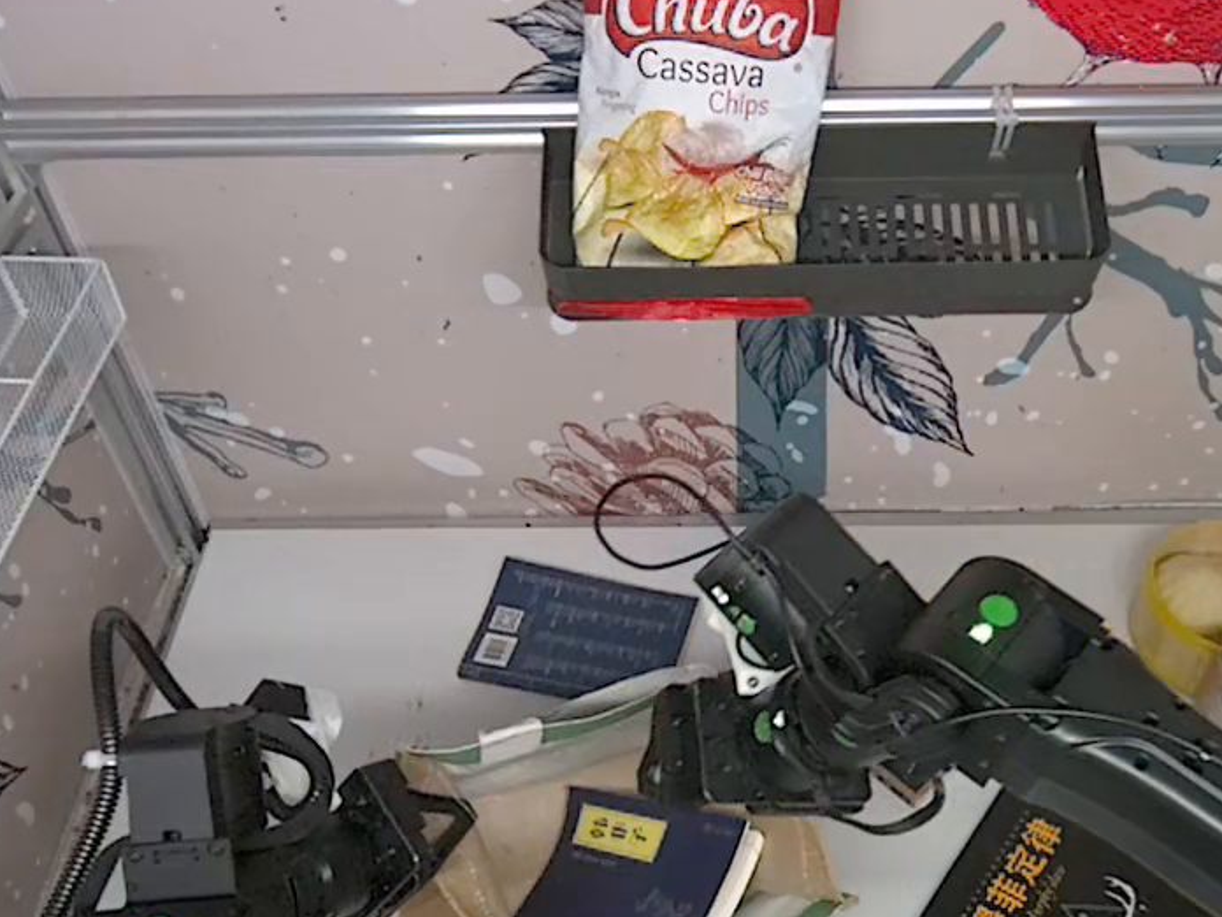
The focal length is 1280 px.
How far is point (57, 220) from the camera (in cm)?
100.7
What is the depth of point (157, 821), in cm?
59.1
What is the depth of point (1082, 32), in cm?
93.8
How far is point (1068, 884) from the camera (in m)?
0.969
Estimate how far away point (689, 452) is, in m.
1.230
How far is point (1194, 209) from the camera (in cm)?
104.4
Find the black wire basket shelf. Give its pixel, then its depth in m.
(954, 218), 0.958 m
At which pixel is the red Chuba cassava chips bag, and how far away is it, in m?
(706, 23), 0.839 m
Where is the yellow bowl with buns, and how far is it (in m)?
(1208, 585), 1.093 m
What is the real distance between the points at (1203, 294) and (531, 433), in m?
0.615
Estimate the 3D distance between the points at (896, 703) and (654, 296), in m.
0.495
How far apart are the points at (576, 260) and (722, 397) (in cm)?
28.6
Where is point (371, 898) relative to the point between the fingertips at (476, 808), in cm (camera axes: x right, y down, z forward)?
-3.9, 3.5, -9.4
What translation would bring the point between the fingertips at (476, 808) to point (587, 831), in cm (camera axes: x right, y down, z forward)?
4.9, 4.2, 17.4
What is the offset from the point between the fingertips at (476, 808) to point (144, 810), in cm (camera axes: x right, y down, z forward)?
-11.5, -2.7, -19.6
